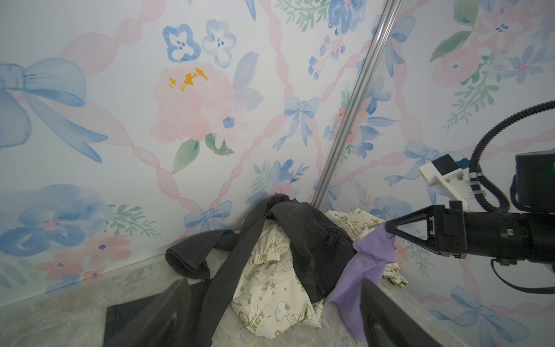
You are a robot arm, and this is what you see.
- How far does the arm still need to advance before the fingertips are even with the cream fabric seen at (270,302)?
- roughly 7.4 in
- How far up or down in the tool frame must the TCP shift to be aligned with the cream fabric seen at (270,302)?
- down: 12.0 in
